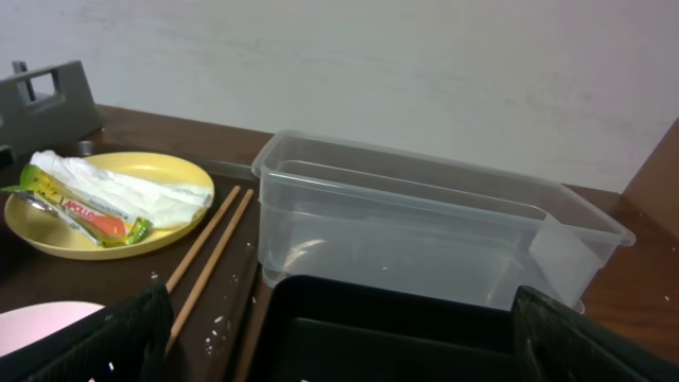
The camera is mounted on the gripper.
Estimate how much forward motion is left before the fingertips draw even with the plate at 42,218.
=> The along-axis distance from the fingertips to the plate at 42,218 works out to 21.7 cm.
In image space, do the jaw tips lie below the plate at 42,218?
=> Yes.
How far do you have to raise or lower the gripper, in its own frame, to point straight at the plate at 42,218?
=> The up/down offset of the plate at 42,218 from the tool axis, in gripper coordinates, is 9.2 cm down.
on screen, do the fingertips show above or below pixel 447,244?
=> In the image, the fingertips are below pixel 447,244.
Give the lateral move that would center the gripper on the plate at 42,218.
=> The side-to-side move that centers the gripper on the plate at 42,218 is 28.7 cm left.
